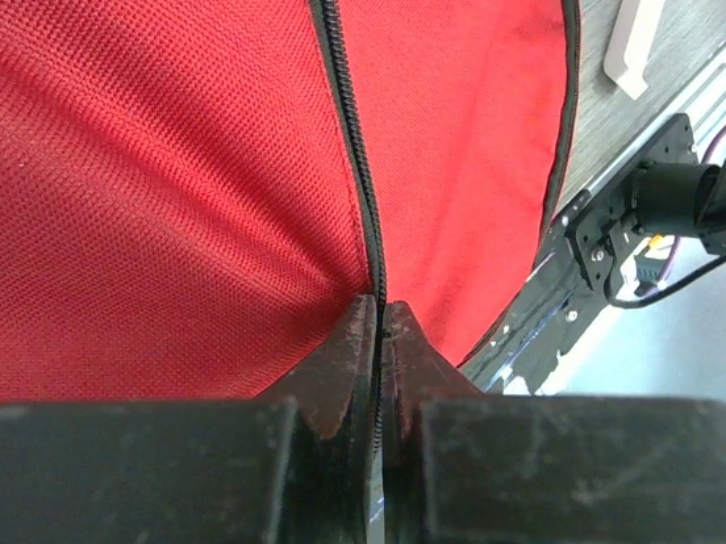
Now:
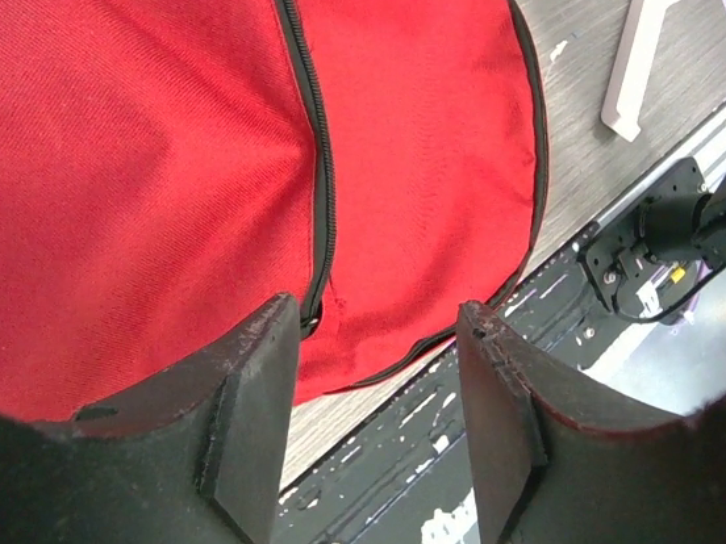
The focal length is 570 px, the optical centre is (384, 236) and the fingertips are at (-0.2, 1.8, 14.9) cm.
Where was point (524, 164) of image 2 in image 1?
[541, 165]
